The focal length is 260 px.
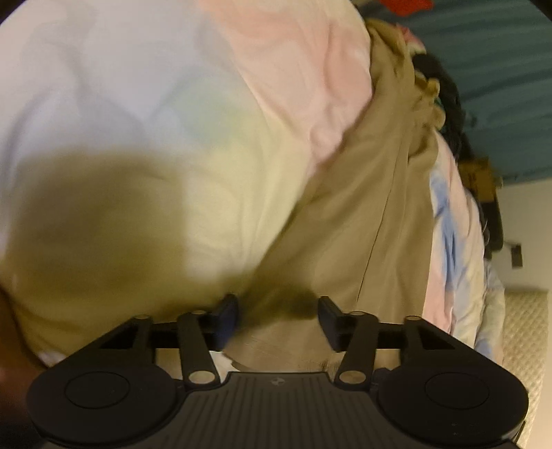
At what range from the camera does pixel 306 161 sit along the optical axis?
18.5 centimetres

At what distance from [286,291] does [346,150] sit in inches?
5.22

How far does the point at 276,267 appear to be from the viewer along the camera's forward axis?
0.16 m

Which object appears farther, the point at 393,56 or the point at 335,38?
the point at 393,56

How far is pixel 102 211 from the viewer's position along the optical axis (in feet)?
0.30

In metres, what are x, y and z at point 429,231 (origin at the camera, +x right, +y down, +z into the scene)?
(0.204, -0.010, 0.300)

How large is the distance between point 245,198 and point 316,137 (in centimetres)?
9.2

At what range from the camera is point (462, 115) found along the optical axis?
36.10 inches

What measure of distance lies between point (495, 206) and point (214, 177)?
196.0 cm

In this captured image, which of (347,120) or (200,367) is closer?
(200,367)

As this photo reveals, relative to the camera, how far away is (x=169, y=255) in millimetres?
111

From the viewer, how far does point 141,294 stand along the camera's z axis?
102 millimetres

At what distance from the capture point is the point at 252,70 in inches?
6.08

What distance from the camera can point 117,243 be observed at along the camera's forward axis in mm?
95

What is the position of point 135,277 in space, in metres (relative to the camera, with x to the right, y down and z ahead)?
(-0.063, 0.017, 0.100)

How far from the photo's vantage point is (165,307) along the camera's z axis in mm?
111

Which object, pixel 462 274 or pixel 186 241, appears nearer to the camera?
pixel 186 241

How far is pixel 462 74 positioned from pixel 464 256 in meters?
1.25

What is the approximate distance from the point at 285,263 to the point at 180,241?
0.07 meters

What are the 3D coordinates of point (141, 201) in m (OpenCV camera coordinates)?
(-0.061, -0.017, 0.103)

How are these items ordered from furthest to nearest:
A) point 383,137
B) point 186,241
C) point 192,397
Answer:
1. point 383,137
2. point 186,241
3. point 192,397

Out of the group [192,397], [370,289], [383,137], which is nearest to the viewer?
[192,397]

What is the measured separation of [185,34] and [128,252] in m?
0.14
